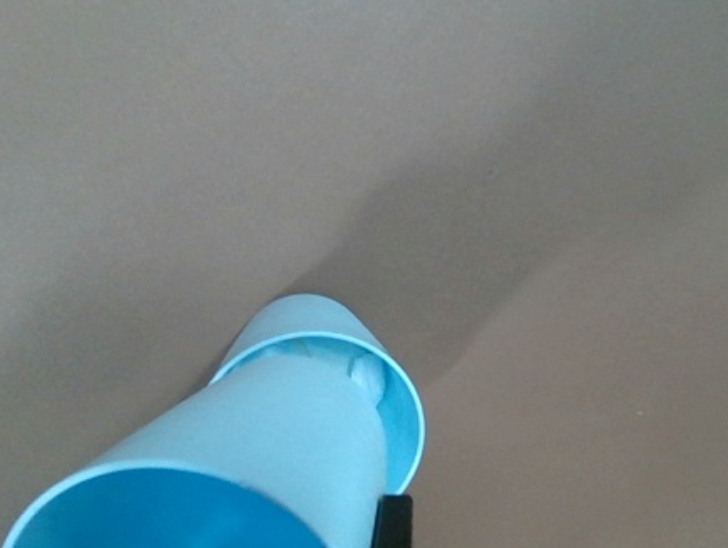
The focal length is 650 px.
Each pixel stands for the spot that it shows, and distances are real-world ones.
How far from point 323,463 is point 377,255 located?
149 mm

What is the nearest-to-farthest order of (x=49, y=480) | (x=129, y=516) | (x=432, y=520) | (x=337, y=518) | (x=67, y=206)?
(x=337, y=518) < (x=129, y=516) < (x=67, y=206) < (x=49, y=480) < (x=432, y=520)

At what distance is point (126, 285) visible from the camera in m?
0.27

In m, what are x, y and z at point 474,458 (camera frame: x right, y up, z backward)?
(0.054, -0.090, -0.310)

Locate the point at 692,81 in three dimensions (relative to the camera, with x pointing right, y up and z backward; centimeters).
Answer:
(14.8, 8.7, -28.1)

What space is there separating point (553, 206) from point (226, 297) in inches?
5.85

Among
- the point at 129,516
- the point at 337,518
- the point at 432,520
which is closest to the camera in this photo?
the point at 337,518

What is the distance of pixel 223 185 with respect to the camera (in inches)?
10.62

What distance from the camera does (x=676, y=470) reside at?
0.33 m

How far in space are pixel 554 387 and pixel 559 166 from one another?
10.6 cm

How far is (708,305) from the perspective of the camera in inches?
12.09

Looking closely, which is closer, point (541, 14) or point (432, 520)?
point (541, 14)

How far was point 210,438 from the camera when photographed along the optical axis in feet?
0.45

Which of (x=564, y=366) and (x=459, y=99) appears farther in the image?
(x=564, y=366)

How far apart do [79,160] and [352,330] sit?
0.418 ft

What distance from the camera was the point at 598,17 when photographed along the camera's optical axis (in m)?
0.27

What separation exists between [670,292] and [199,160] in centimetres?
22.4

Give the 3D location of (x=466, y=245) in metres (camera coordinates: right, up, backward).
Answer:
(0.046, 0.013, -0.287)

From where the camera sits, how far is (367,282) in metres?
0.28

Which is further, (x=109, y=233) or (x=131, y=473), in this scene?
(x=109, y=233)

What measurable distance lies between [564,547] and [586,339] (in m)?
0.12

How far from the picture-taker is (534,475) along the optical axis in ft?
1.04

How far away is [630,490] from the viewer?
32.5cm
